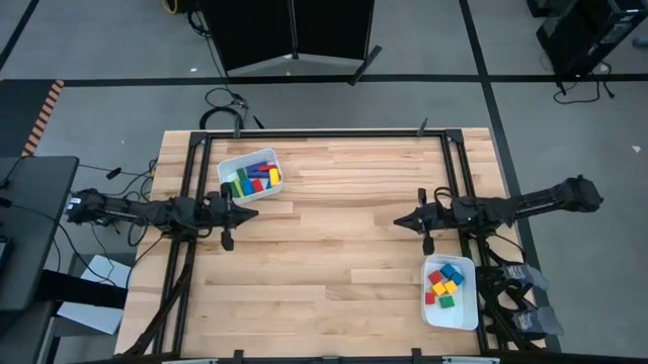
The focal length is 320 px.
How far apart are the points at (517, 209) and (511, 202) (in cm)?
2.3
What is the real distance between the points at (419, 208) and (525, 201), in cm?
26.5
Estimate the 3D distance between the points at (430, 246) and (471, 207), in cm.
14.5
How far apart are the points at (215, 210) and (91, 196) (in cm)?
33.5
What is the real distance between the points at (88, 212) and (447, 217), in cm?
96.3
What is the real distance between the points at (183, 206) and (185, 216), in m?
0.03
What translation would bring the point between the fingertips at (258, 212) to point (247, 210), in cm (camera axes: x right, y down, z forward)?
-2.9, -0.7, -1.1
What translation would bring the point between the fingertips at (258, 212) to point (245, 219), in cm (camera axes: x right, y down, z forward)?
-3.6, 1.9, -0.6
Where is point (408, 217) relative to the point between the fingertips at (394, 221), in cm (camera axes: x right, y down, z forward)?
3.6, -1.4, -1.8
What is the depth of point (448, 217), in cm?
87.1
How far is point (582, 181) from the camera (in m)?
0.83
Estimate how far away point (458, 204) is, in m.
0.81
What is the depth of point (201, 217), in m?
0.86
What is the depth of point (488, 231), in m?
0.91
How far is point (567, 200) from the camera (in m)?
0.79
